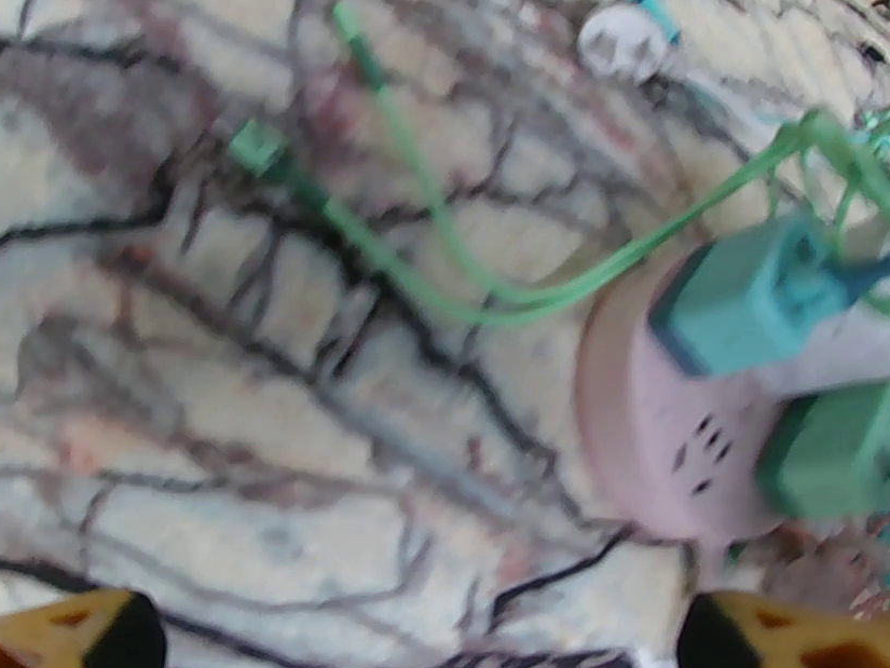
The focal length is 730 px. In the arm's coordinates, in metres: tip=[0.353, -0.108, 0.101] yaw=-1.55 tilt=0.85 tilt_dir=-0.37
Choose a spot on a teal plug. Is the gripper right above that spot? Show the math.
Teal plug: at (747, 308)
Spot straight below the gripper: (249, 555)
Offset right in the image: about 0.106 m
Offset up in the image: about 0.059 m
Image right, in the arm's axes = (cos(yaw), sin(yaw)) = (cos(-1.55), sin(-1.55)) = (0.021, -1.000)
Image up, in the arm's axes = (-sin(yaw), cos(yaw)) = (1.000, 0.021)
Move = offset right * image right + offset up * image up = 0.106 * (0.021, -1.000) + 0.059 * (1.000, 0.021) = (0.061, -0.105) m
Goal = tip + move = (0.353, -0.108) + (0.061, -0.105) = (0.414, -0.213) m
Distance to move = sqrt(0.061^2 + (-0.105)^2) = 0.121 m
Lined up (within 0.02 m)? 0.121 >= 0.02, so no
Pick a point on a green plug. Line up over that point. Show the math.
Green plug: at (834, 450)
Spot straight below the gripper: (249, 555)
Offset right in the image: about 0.151 m
Offset up in the image: about 0.021 m
Image right, in the arm's axes = (cos(yaw), sin(yaw)) = (cos(-1.55), sin(-1.55)) = (0.021, -1.000)
Image up, in the arm's axes = (-sin(yaw), cos(yaw)) = (1.000, 0.021)
Move = offset right * image right + offset up * image up = 0.151 * (0.021, -1.000) + 0.021 * (1.000, 0.021) = (0.024, -0.151) m
Goal = tip + move = (0.353, -0.108) + (0.024, -0.151) = (0.377, -0.259) m
Distance to move = sqrt(0.024^2 + (-0.151)^2) = 0.153 m
Lined up before the move (within 0.02 m)? 0.153 >= 0.02, so no
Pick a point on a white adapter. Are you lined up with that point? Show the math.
White adapter: at (865, 354)
Spot straight below the gripper: (249, 555)
Offset right in the image: about 0.159 m
Offset up in the image: about 0.048 m
Image right, in the arm's axes = (cos(yaw), sin(yaw)) = (cos(-1.55), sin(-1.55)) = (0.021, -1.000)
Image up, in the arm's axes = (-sin(yaw), cos(yaw)) = (1.000, 0.021)
Move = offset right * image right + offset up * image up = 0.159 * (0.021, -1.000) + 0.048 * (1.000, 0.021) = (0.051, -0.158) m
Goal = tip + move = (0.353, -0.108) + (0.051, -0.158) = (0.404, -0.266) m
Distance to move = sqrt(0.051^2 + (-0.158)^2) = 0.166 m
Lined up (within 0.02 m)? 0.166 >= 0.02, so no
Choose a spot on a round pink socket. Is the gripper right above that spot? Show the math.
Round pink socket: at (659, 441)
Spot straight below the gripper: (249, 555)
Offset right in the image: about 0.112 m
Offset up in the image: about 0.029 m
Image right, in the arm's axes = (cos(yaw), sin(yaw)) = (cos(-1.55), sin(-1.55)) = (0.021, -1.000)
Image up, in the arm's axes = (-sin(yaw), cos(yaw)) = (1.000, 0.021)
Move = offset right * image right + offset up * image up = 0.112 * (0.021, -1.000) + 0.029 * (1.000, 0.021) = (0.031, -0.111) m
Goal = tip + move = (0.353, -0.108) + (0.031, -0.111) = (0.384, -0.219) m
Distance to move = sqrt(0.031^2 + (-0.111)^2) = 0.115 m
Lined up (within 0.02 m)? 0.115 >= 0.02, so no
